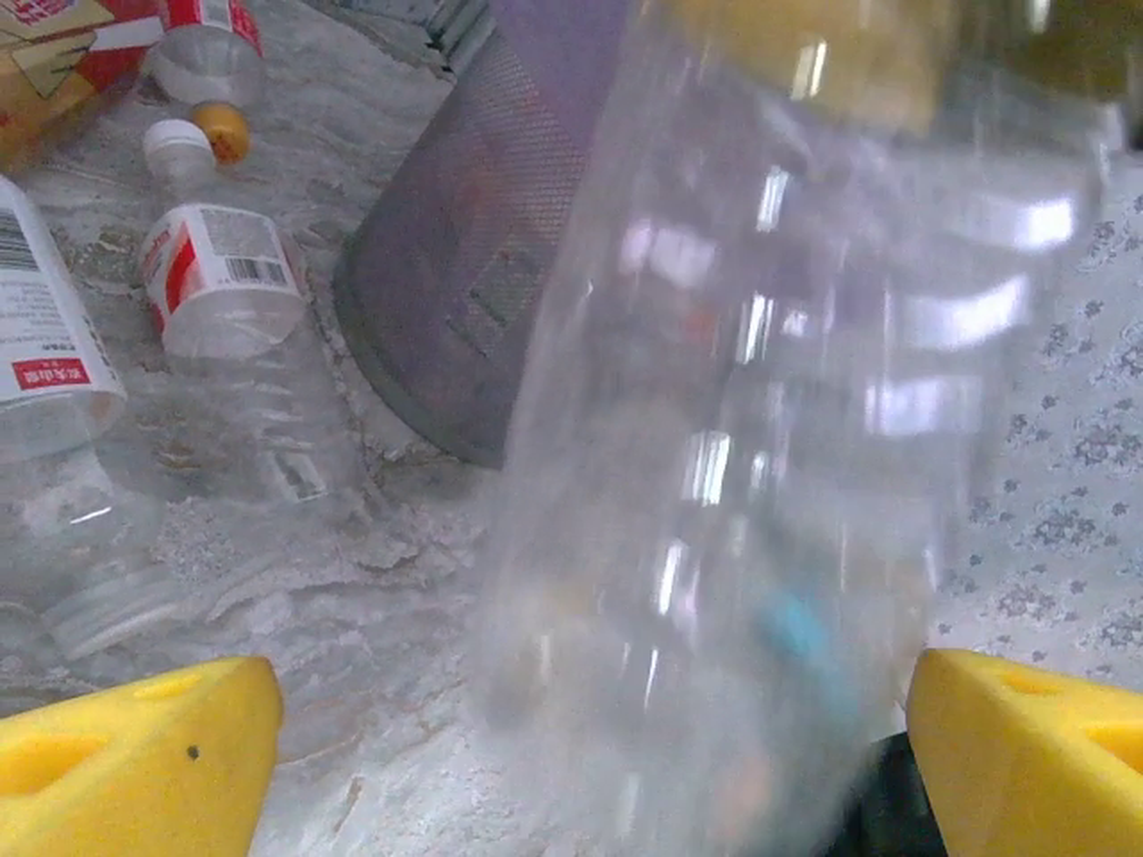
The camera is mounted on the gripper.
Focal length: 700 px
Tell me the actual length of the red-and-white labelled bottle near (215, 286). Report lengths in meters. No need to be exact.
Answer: It's about 0.21 m long.
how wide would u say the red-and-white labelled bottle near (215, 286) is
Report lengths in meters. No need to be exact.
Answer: roughly 0.07 m
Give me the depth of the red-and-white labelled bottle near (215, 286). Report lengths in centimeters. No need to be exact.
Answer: It's 32 cm away.
